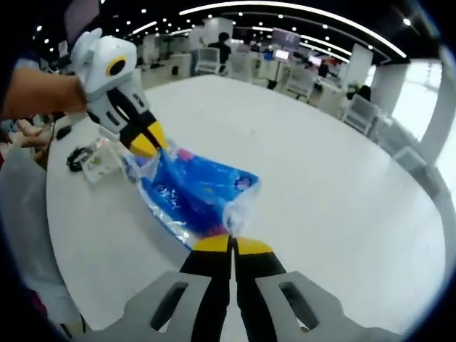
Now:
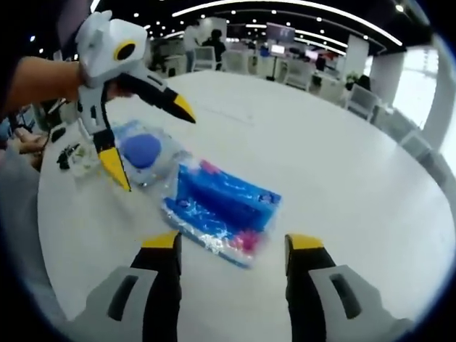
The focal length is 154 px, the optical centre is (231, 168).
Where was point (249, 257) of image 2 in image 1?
hidden
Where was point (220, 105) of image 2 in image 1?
[222, 116]
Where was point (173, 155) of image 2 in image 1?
hidden
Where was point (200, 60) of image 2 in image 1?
[204, 61]
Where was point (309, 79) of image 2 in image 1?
[310, 85]
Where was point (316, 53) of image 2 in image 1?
[319, 59]
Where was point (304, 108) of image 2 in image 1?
[301, 122]
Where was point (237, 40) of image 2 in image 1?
[242, 41]
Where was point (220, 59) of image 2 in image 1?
[224, 61]
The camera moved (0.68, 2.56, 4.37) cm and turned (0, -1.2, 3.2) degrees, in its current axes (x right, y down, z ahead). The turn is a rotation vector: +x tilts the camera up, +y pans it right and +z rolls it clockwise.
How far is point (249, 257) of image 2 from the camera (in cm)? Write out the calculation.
In image 1: hidden, so can't triangulate
Estimated depth ~ 15.3 cm
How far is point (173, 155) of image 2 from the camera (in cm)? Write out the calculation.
In image 1: hidden, so can't triangulate
Estimated depth ~ 25.5 cm
